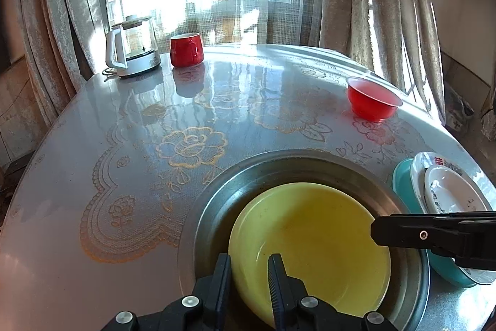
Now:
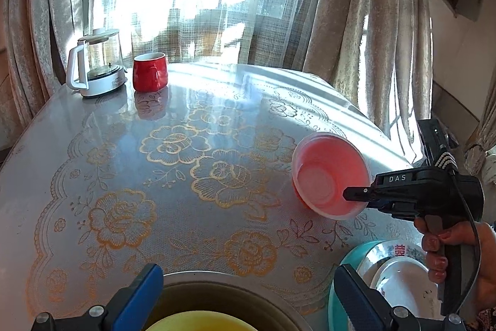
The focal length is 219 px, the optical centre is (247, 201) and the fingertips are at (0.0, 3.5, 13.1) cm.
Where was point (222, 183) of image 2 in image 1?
[280, 117]
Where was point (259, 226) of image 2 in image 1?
[320, 145]
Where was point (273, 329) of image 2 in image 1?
[362, 201]
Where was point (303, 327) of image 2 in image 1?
[388, 191]
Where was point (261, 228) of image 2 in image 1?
[322, 146]
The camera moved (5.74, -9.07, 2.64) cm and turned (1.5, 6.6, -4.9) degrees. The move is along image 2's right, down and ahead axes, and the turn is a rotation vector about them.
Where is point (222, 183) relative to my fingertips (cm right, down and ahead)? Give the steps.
Match in image 1: (280, 117)
Lens distortion: too large to triangulate
Depth by eye ~ 29.5 cm
Right of the camera = (x - centre x) * depth / focal length = (222 - 247) * 29.5 / 219 = -3.4 cm
Down from the camera = (y - centre y) * depth / focal length = (183 - 201) * 29.5 / 219 = -2.4 cm
Offset = (right, down, depth) - fingertips = (-3.4, -2.4, 29.5) - (0.0, 3.5, 13.1) = (-3.4, -5.9, 16.4) cm
Between the fingers? no
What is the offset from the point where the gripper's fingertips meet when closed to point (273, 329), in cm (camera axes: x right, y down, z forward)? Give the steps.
Match in image 1: (362, 201)
Lens distortion: too large to triangulate
Depth by eye ~ 15.2 cm
Right of the camera ~ 2.1 cm
Down from the camera ~ 10.1 cm
Offset = (right, down, depth) - fingertips = (2.1, 10.1, 15.2) - (0.0, 3.5, 13.1) = (2.1, 6.6, 2.1) cm
Between the fingers? no
